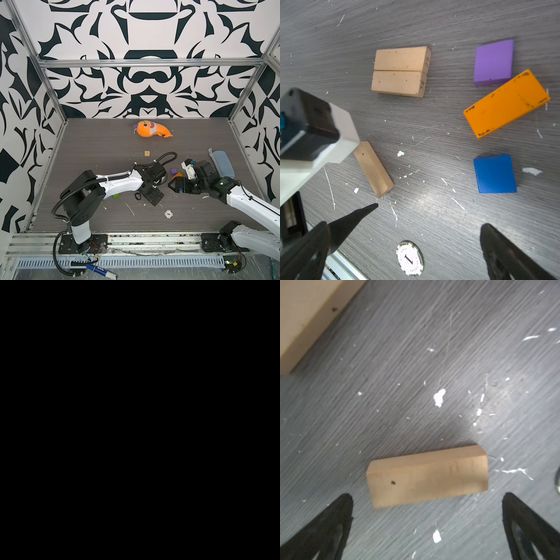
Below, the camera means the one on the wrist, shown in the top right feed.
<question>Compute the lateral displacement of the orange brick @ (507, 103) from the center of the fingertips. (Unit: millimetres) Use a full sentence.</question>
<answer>I need to move sideways to line up with the orange brick @ (507, 103), and the move is 88 mm to the right.</answer>
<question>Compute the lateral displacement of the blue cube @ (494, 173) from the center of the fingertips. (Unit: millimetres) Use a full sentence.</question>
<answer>I need to move sideways to line up with the blue cube @ (494, 173), and the move is 80 mm to the right.</answer>
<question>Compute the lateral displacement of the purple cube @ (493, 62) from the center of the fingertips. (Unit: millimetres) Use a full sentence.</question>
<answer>I need to move sideways to line up with the purple cube @ (493, 62), and the move is 79 mm to the right.</answer>
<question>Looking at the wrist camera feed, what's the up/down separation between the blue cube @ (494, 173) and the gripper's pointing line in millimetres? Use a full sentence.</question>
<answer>In the tool frame, the up-or-down offset from the tool line to the blue cube @ (494, 173) is 2 mm up.</answer>
